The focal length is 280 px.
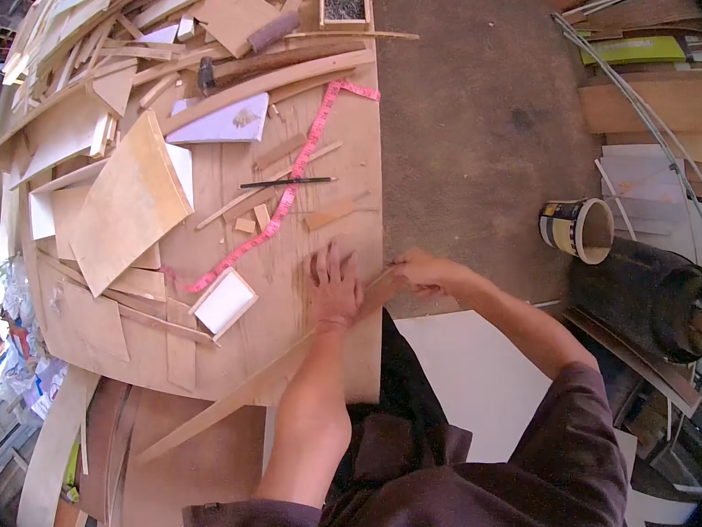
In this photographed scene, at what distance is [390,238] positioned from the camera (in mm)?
1206

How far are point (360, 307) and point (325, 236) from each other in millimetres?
139

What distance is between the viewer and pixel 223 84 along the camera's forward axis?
36.8 cm

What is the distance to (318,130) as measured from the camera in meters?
0.436

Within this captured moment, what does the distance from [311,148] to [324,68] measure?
5.73 inches

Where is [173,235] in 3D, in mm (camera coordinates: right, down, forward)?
(-342, -51, 456)

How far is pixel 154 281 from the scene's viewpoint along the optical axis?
1.517ft

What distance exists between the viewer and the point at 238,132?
405 millimetres

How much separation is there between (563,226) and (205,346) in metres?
1.381

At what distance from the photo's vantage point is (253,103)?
39.0 cm

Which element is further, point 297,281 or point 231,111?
point 297,281

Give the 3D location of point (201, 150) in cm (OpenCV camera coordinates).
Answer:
(-27.3, -20.4, 42.7)

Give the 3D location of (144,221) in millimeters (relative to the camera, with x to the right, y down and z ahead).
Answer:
(-294, -57, 316)

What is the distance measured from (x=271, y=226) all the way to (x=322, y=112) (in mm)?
218

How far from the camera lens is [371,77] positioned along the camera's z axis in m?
0.421

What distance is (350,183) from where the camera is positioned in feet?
1.517

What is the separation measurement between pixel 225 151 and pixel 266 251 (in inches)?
7.85

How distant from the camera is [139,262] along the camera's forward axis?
42.9 centimetres

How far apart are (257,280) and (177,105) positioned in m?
0.379
